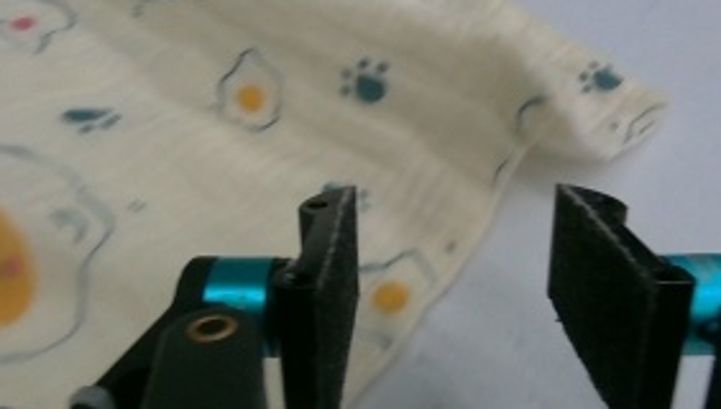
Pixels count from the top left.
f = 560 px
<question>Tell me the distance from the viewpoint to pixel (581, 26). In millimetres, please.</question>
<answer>239 mm.</answer>
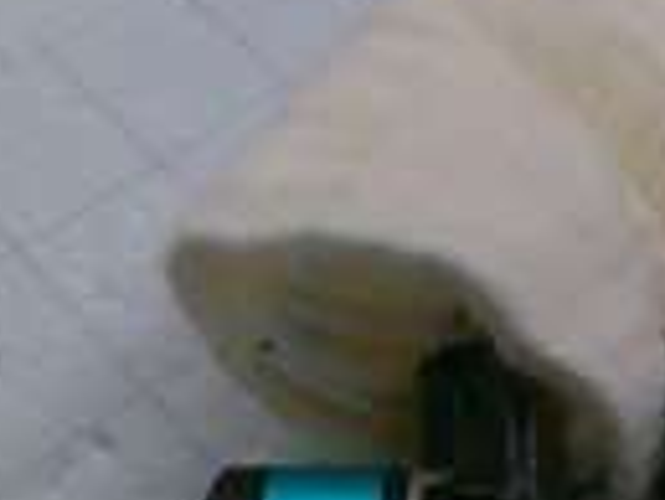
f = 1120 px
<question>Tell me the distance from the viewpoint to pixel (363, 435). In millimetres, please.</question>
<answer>99 mm.</answer>
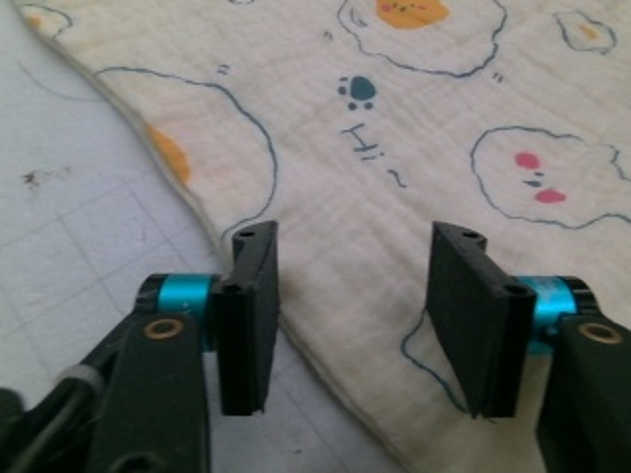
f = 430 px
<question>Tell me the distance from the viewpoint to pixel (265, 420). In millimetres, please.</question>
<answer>99 mm.</answer>
